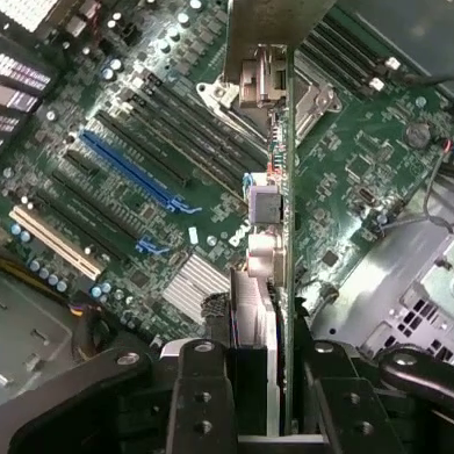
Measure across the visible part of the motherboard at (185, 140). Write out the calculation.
Physical size ≈ 30.2 cm
Edges: (54, 41), (354, 268)
Apparent size = √((354 − 54)² + (268 − 41)²) = 376 px
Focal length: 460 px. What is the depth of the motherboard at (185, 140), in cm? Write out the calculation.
Depth = focal length × physical size / apparent size = 460 × 30.2 / 376 = 36.9 cm
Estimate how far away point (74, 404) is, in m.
0.085
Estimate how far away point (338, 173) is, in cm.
37.5
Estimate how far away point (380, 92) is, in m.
0.372
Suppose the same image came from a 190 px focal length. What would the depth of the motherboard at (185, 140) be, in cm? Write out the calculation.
Depth = focal length × physical size / apparent size = 190 × 30.2 / 376 = 15.3 cm
